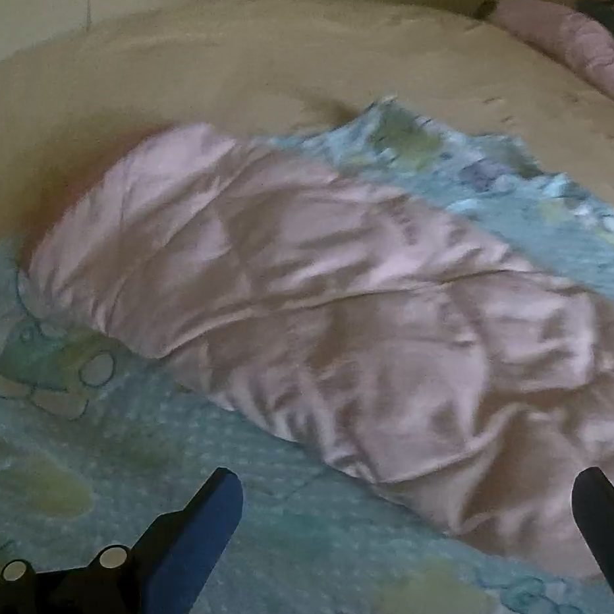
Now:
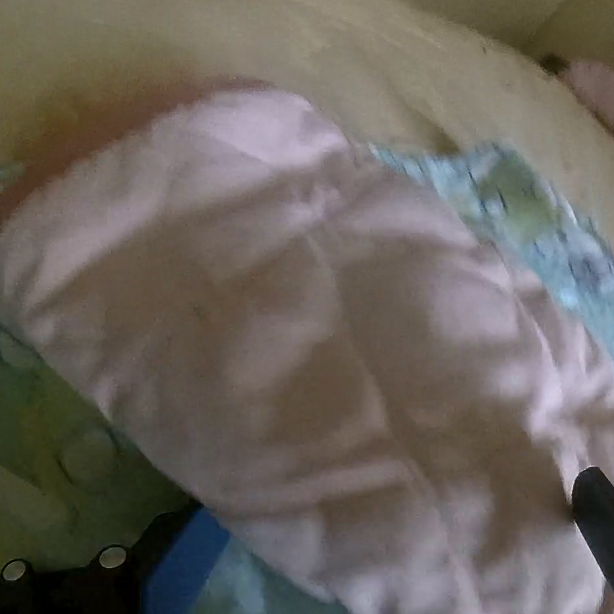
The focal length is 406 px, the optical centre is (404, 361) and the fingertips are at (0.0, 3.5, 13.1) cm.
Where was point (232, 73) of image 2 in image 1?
[159, 119]
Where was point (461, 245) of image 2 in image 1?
[319, 182]
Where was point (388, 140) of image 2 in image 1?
[289, 129]
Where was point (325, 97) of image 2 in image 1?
[234, 112]
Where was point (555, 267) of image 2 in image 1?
[446, 184]
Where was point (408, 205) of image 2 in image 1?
[280, 168]
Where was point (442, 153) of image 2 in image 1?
[341, 124]
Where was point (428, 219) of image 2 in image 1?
[293, 172]
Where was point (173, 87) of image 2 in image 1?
[116, 145]
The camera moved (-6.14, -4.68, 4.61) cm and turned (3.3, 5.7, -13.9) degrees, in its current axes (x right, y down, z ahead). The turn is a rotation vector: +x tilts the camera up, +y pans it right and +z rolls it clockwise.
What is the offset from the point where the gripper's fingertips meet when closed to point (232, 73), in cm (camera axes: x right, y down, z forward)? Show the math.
In image 1: (159, 119)
Lens distortion: too large to triangulate
Depth ≈ 18.0 cm
Right of the camera ≈ -10.2 cm
Down from the camera ≈ -17.1 cm
From the fingertips = (right, down, depth) - fingertips = (-10.2, -17.1, 18.0) - (0.0, 3.5, 13.1) = (-10.2, -20.6, 4.9) cm
Would the fingertips close on that exact spot? no
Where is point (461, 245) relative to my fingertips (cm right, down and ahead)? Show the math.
In image 1: (319, 182)
Lens distortion: large, but it mostly cancels out here
With the camera's turn undone = (319, 182) rotated by (-3.3, -5.7, 13.9) degrees = (322, 186)
Disparity in x = 322 - 461 = -139 px
Pixels from centre = 322 - 404 = -82 px
Depth = (focal length * move right - pixels from centre * move ahead) / disparity = (406 * (-6.14) - (-82) * 4.61) / (-139) = (-2492.84 - (-378.02)) / (-139) = -2114.82 / (-139) = 15.2 cm
Right of the camera ≈ 2.2 cm
Down from the camera ≈ -4.5 cm
From the fingertips = (right, down, depth) - fingertips = (2.2, -4.5, 15.2) - (0.0, 3.5, 13.1) = (2.2, -8.0, 2.1) cm
Would the fingertips close on that exact spot? no
